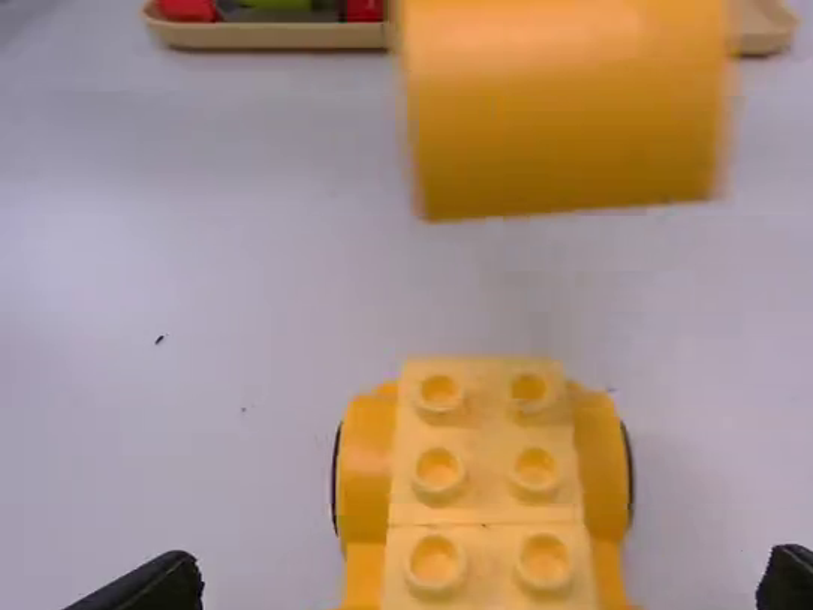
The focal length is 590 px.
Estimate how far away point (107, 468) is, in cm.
14.6
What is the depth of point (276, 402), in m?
0.161
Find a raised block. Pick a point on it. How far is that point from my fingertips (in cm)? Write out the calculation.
Where the fingertips would meet: at (485, 582), depth ≈ 9.5 cm
Raised block: at (568, 105), depth ≈ 6.0 cm
Forward = object depth − fingertip depth = 6.0 − 9.5 = -3.5 cm
Right of the fingertips ≈ 0.8 cm
Down from the fingertips ≈ -6.2 cm
Straight-line distance = √(forward² + right² + down²) = √((-3.5)² + 0.8² + (-6.2)²) = 7.2 cm
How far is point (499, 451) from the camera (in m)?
0.103
